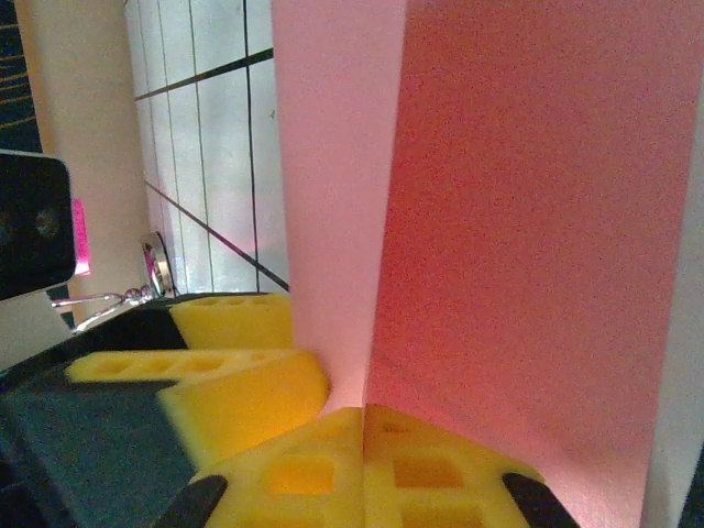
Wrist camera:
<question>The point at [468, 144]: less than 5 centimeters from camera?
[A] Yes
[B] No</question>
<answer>[B] No</answer>
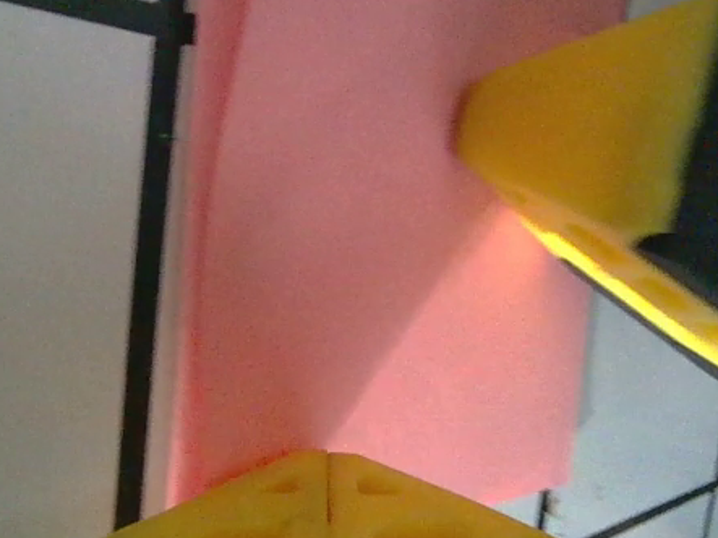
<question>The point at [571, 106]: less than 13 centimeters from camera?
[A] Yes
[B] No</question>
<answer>[A] Yes</answer>
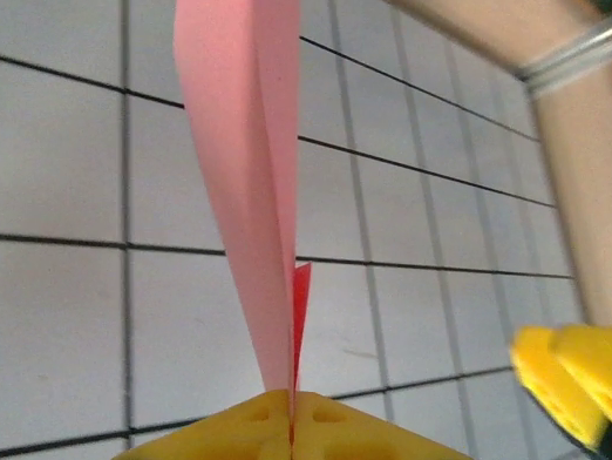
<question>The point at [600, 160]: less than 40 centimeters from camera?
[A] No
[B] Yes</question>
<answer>[A] No</answer>
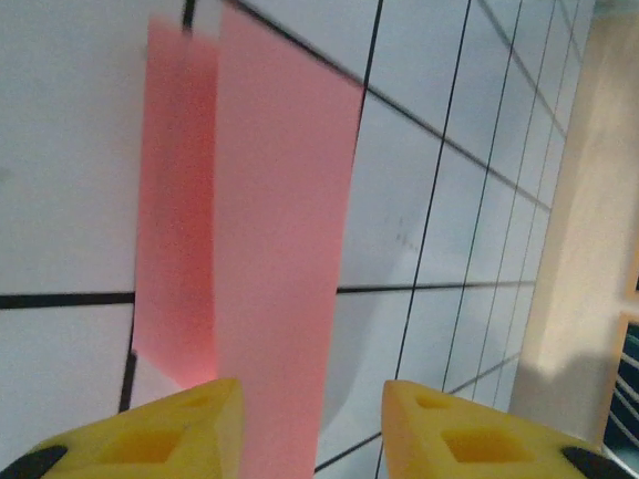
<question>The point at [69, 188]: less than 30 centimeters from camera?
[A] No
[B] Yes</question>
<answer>[B] Yes</answer>
